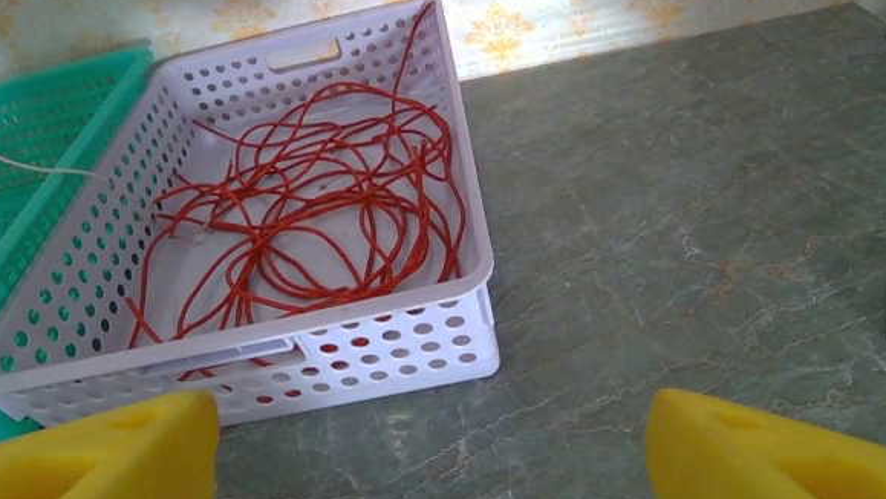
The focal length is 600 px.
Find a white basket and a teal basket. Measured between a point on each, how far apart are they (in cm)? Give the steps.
White basket: pixel (208, 84), depth ≈ 53.3 cm
Teal basket: pixel (49, 118), depth ≈ 52.7 cm
Offset in the image plane ≈ 14.4 cm
Depth offset = 53.3 − 52.7 = 0.6 cm
Straight-line distance = √(offset in the image plane² + depth offset²) = √(14.4² + 0.6²) = 14.4 cm
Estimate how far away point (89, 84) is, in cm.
51.2
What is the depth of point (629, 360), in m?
0.295
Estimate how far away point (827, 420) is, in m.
0.252
